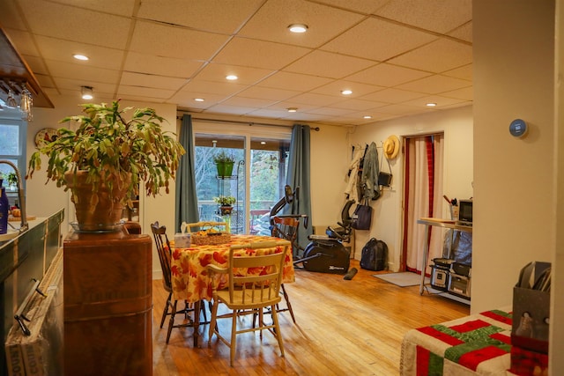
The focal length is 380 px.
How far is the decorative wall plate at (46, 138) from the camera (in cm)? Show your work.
Edge pixels: (34, 142), (56, 129)
Real span ≈ 30.6 cm
Apparent span = sqrt((56 - 34)^2 + (142 - 129)^2) = 26 px
Distance from the camera = focal length * real span / apparent span = 380 * 30.6 / 26 = 447.2 cm
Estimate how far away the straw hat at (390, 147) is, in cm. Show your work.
Edge pixels: (391, 135), (391, 160)
Real span ≈ 39.3 cm
Apparent span = 160 - 135 = 25 px
Distance from the camera = focal length * real span / apparent span = 380 * 39.3 / 25 = 597.4 cm
